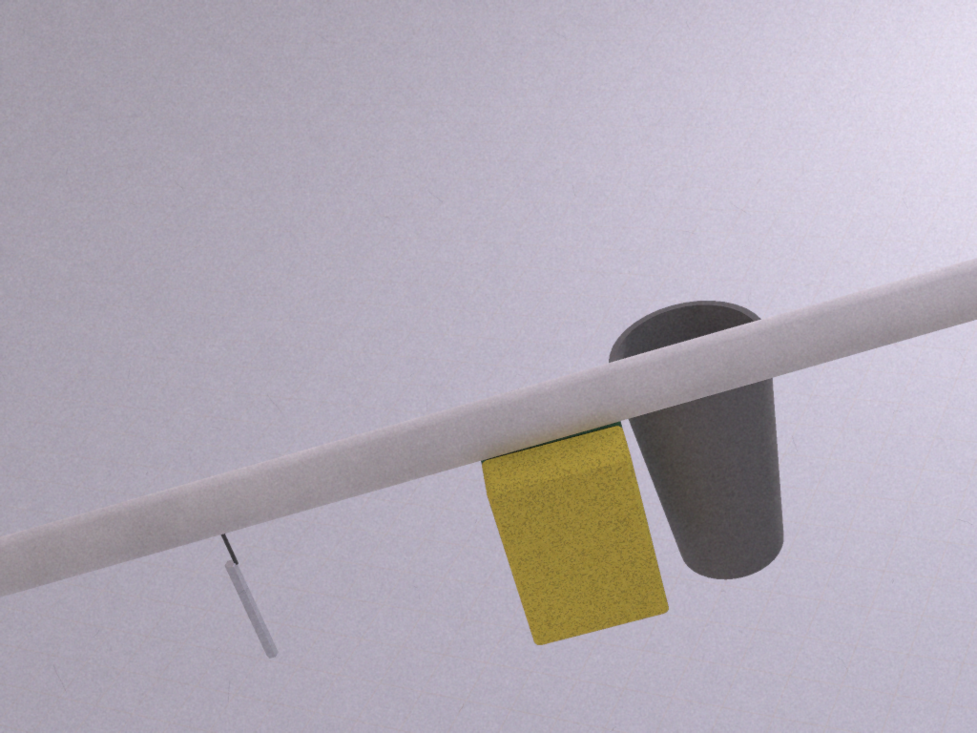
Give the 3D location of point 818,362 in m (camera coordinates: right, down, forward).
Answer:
(0.127, -0.002, 0.662)

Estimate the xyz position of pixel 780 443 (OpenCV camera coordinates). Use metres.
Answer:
(0.209, 0.055, 1.225)

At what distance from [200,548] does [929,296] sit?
763 mm

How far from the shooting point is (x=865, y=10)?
1.697 metres

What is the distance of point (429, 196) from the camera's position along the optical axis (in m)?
1.622

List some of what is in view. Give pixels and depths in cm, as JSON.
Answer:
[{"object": "cup", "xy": [712, 452], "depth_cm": 68.8}]

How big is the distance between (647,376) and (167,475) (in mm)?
789

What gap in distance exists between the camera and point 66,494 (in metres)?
1.388

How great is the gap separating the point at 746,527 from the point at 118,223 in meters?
1.140

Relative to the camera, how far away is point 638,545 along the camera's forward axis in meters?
0.680

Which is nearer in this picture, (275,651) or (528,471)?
(528,471)

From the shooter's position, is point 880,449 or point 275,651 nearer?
point 275,651

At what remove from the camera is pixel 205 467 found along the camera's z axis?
1372 mm

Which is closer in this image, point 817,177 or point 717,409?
point 717,409

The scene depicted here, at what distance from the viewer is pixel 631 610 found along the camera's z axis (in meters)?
0.700

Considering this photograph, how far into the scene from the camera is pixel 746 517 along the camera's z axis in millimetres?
716

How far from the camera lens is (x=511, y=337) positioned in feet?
4.621

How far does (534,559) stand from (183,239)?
3.487 ft
